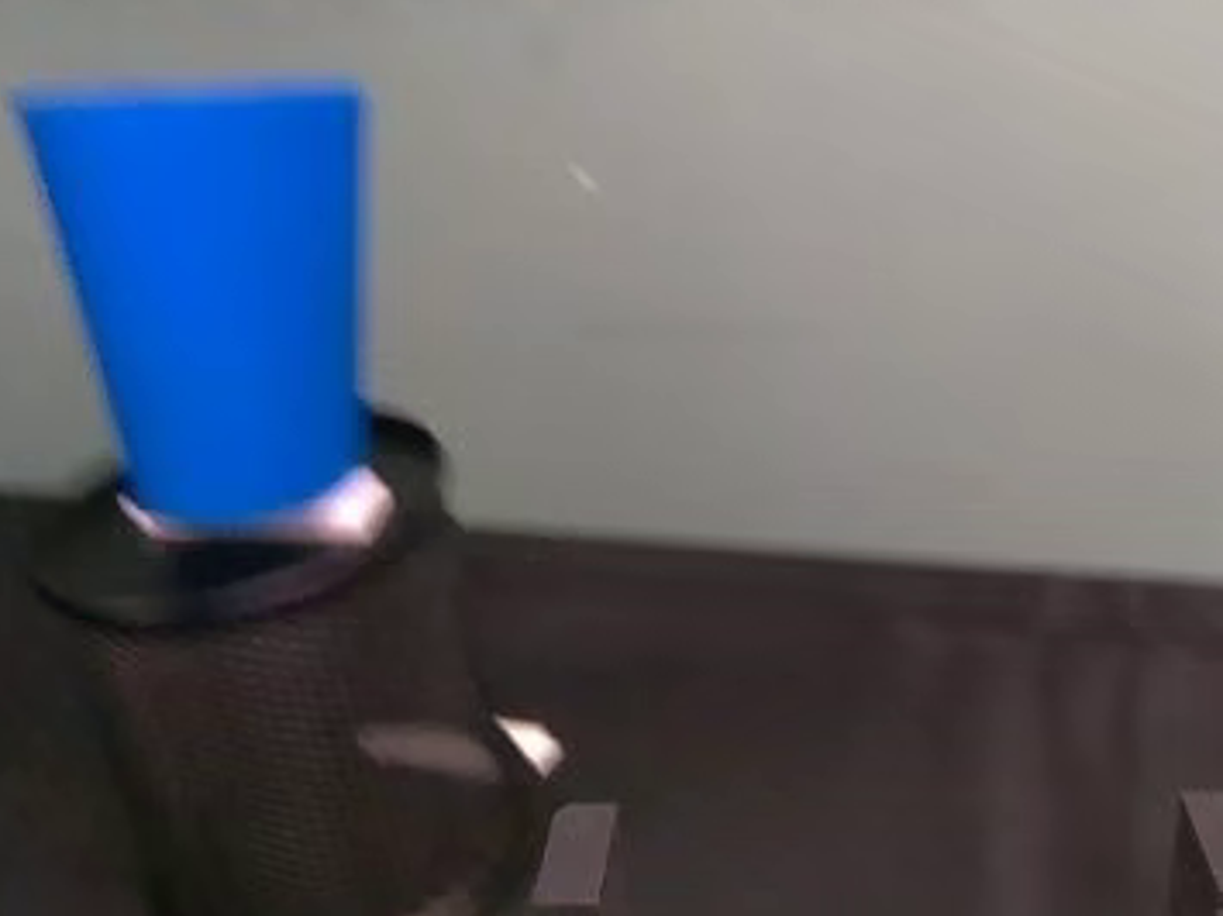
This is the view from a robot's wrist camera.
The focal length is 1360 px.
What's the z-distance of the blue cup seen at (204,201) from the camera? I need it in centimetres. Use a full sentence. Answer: Relative to the camera, the blue cup seen at (204,201) sits at a depth of 23.8 centimetres.
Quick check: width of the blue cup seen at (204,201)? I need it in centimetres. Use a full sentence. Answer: Edge to edge, the blue cup seen at (204,201) spans 4.9 centimetres.
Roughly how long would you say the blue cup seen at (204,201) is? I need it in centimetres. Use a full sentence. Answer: The maximum extent of the blue cup seen at (204,201) is roughly 8.4 centimetres.
